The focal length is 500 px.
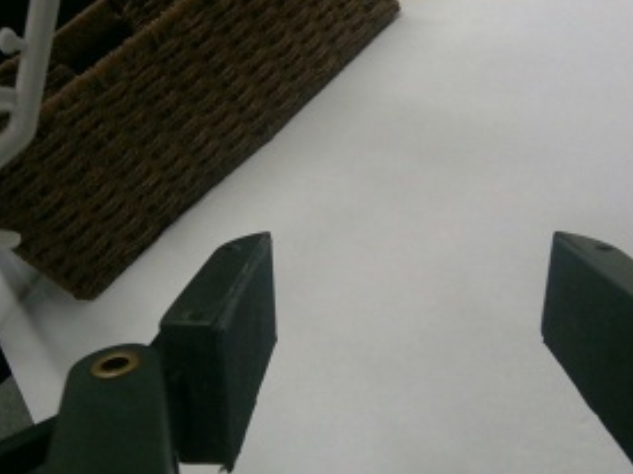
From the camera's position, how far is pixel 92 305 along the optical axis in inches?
14.80

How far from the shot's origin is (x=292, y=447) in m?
0.227

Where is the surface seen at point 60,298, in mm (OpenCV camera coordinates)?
(-195, 48, 401)

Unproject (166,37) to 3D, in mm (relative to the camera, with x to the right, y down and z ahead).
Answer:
(-101, -136, 352)

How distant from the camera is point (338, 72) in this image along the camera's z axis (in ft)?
1.433

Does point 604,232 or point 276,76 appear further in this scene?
point 276,76

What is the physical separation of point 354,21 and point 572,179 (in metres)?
0.260

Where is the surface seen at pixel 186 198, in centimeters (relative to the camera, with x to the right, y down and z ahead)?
(-9.8, -3.0, 39.6)

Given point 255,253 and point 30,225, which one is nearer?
point 255,253

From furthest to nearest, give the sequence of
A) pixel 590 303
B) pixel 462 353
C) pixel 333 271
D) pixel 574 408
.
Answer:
pixel 333 271 → pixel 462 353 → pixel 574 408 → pixel 590 303

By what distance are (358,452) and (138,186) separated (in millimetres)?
253

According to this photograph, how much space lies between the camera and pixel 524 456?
0.581 feet

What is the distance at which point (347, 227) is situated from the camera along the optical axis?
305mm

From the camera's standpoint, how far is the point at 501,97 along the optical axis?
0.317m

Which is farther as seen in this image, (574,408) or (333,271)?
(333,271)

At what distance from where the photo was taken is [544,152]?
27.0 cm

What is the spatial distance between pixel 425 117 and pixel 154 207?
209 millimetres

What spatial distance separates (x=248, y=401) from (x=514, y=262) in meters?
0.183

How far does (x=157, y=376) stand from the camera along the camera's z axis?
6.8 cm

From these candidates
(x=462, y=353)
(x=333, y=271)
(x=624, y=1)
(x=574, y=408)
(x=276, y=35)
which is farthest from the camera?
(x=276, y=35)

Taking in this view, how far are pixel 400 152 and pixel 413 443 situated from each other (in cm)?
19.2

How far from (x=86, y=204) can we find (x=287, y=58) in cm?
18.8

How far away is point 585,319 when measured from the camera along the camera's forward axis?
86mm
